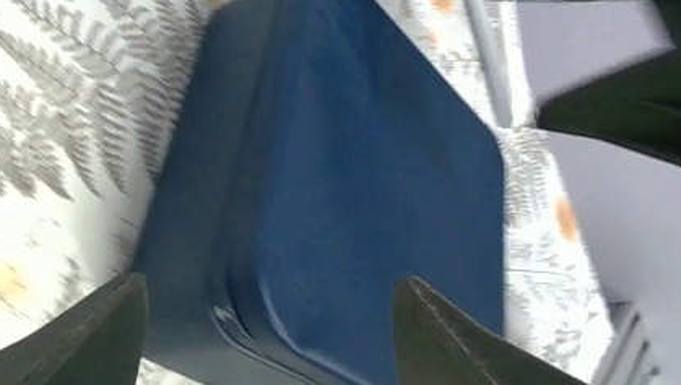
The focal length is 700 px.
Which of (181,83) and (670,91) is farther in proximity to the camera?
(181,83)

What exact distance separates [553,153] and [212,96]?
50.0 cm

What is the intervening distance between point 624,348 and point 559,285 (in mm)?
129

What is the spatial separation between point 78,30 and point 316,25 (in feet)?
0.320

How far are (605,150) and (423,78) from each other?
39.9cm

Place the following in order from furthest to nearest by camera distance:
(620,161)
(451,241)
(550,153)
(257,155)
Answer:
1. (620,161)
2. (550,153)
3. (451,241)
4. (257,155)

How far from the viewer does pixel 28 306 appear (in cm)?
23.2

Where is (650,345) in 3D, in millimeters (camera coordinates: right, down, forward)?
(311, 154, 729)

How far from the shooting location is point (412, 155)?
33.1 cm

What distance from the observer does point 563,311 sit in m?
0.586

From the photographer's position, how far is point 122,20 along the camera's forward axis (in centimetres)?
29.3

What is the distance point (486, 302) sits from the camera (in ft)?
1.159

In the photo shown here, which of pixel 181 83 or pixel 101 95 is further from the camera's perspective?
pixel 181 83

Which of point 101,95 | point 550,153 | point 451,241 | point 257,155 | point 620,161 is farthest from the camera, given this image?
point 620,161

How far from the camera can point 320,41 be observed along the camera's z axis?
0.972ft

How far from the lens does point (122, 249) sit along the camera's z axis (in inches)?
10.52

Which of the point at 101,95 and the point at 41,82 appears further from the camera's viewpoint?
the point at 101,95

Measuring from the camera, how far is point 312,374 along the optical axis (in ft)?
0.826

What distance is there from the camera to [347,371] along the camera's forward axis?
0.852 feet

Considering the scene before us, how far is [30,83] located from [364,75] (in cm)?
14.2

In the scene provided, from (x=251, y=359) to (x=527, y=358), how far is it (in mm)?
156

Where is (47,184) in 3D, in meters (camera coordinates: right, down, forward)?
(-0.108, -0.003, 0.248)

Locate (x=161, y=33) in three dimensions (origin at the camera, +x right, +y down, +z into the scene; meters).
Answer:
(-0.081, -0.072, 0.310)
